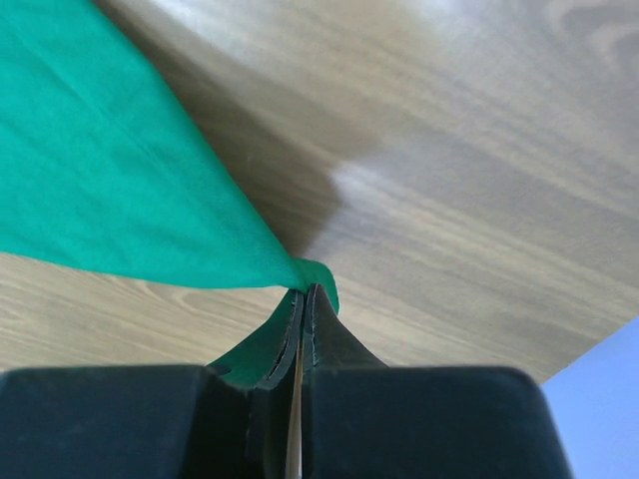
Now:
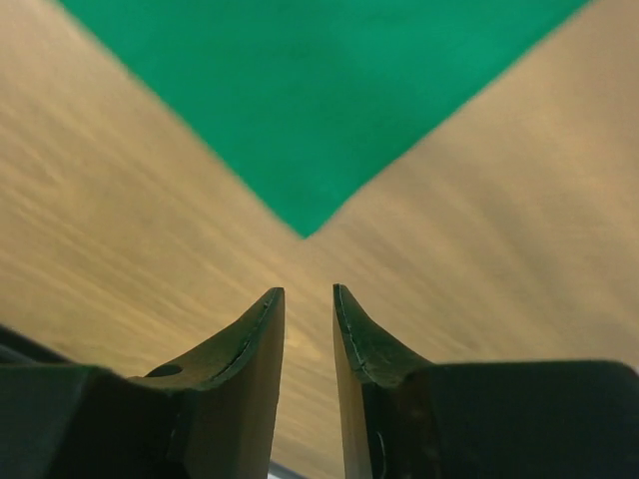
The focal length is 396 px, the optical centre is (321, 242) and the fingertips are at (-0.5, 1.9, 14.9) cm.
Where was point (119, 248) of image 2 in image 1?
[80, 347]
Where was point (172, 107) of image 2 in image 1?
[44, 260]
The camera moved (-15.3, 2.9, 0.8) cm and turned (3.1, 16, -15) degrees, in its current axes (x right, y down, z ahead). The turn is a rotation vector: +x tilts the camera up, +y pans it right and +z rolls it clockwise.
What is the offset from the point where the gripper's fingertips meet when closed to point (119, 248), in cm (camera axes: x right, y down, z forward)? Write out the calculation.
Match in image 1: (80, 347)
Lens distortion: small
Without the rotation = (80, 347) rotated by (-3.1, -16, 15) degrees = (-144, 300)
Parallax in x = -144 - 119 = -263 px
Pixels from centre = -144 - 321 = -465 px
Depth = (focal length * move right - pixels from centre * move ahead) / parallax = (396 * (-15.3) - (-465) * 0.8) / (-263) = (-6058.8 - (-372)) / (-263) = -5686.8 / (-263) = 21.6 cm
Right of the camera = (x - centre x) * depth / focal length = (119 - 321) * 21.6 / 396 = -11.0 cm
Down from the camera = (y - centre y) * depth / focal length = (248 - 242) * 21.6 / 396 = 0.3 cm
Offset = (right, down, depth) - fingertips = (-11.0, 0.3, 21.6) - (-0.5, 1.9, 14.9) = (-10.5, -1.6, 6.7) cm
Would closing now pinch that exact spot? no
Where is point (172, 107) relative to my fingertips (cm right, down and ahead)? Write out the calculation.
Match in image 1: (44, 260)
Lens distortion: small
Without the rotation = (44, 260) rotated by (-3.1, -16, 15) degrees = (-162, 179)
Parallax in x = -162 - 172 = -334 px
Pixels from centre = -162 - 321 = -483 px
Depth = (focal length * move right - pixels from centre * move ahead) / parallax = (396 * (-15.3) - (-483) * 0.8) / (-334) = (-6058.8 - (-386.4)) / (-334) = -5672.4 / (-334) = 17.0 cm
Right of the camera = (x - centre x) * depth / focal length = (172 - 321) * 17.0 / 396 = -6.4 cm
Down from the camera = (y - centre y) * depth / focal length = (107 - 242) * 17.0 / 396 = -5.8 cm
Offset = (right, down, depth) - fingertips = (-6.4, -5.8, 17.0) - (-0.5, 1.9, 14.9) = (-5.9, -7.7, 2.1) cm
Would closing now pinch that exact spot? no
